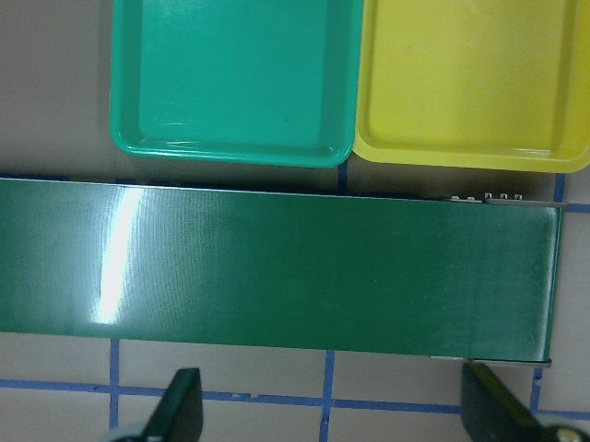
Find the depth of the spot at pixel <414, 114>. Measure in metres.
0.460 m
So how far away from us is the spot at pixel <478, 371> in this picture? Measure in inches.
5.3 in
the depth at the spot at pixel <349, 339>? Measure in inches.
16.4 in
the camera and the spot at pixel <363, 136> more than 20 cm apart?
yes
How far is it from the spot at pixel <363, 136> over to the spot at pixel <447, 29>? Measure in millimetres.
145 mm
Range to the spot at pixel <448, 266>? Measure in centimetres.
40.9 cm
